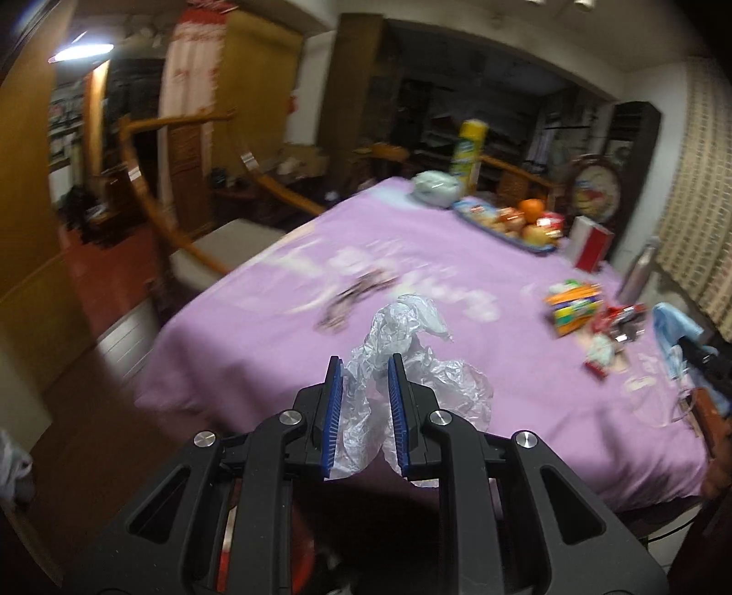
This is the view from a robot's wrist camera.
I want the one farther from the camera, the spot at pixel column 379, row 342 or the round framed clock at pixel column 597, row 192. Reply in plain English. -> I'd go with the round framed clock at pixel column 597, row 192.
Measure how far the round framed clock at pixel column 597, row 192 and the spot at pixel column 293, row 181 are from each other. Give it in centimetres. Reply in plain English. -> approx 202.2 cm
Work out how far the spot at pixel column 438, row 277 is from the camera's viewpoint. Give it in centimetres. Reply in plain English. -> About 41.5 cm.
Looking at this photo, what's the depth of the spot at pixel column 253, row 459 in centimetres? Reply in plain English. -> Maybe 5.8 cm.
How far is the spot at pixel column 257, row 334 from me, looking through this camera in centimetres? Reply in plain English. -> 23.7 cm or so.
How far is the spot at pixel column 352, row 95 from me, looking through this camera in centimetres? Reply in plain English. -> Close to 202.0 cm.
